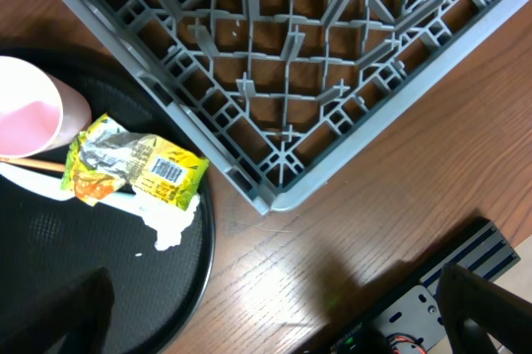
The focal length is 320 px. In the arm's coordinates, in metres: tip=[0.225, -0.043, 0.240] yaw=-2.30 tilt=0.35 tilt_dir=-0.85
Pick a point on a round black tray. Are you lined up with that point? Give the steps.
Round black tray: pixel (37, 239)
Spot straight below the gripper: (266, 205)
Error right in the image ~ -0.243 m
Error up in the image ~ -0.054 m
Image right, in the arm's axes = (cos(yaw), sin(yaw)) = (cos(-2.30), sin(-2.30)) = (-0.666, -0.746)
Image up, in the arm's axes = (-sin(yaw), cos(yaw)) = (0.746, -0.666)
Move = error right * image right + error up * image up = -0.243 * (-0.666, -0.746) + (-0.054) * (0.746, -0.666) = (0.122, 0.217) m
Goal = tip + move = (0.225, -0.043) + (0.122, 0.217) = (0.347, 0.174) m
Distance to move = sqrt(0.122**2 + 0.217**2) = 0.249 m
Lined up (within 0.02 m)? 0.249 >= 0.02, so no
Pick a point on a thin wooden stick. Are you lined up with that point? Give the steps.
Thin wooden stick: pixel (51, 166)
Spot straight below the gripper: (266, 205)
Error right in the image ~ -0.219 m
Error up in the image ~ 0.024 m
Image right, in the arm's axes = (cos(yaw), sin(yaw)) = (cos(-2.30), sin(-2.30)) = (-0.666, -0.746)
Image up, in the arm's axes = (-sin(yaw), cos(yaw)) = (0.746, -0.666)
Move = error right * image right + error up * image up = -0.219 * (-0.666, -0.746) + 0.024 * (0.746, -0.666) = (0.164, 0.147) m
Goal = tip + move = (0.225, -0.043) + (0.164, 0.147) = (0.389, 0.104) m
Distance to move = sqrt(0.164**2 + 0.147**2) = 0.220 m
Lined up (within 0.02 m)? 0.220 >= 0.02, so no
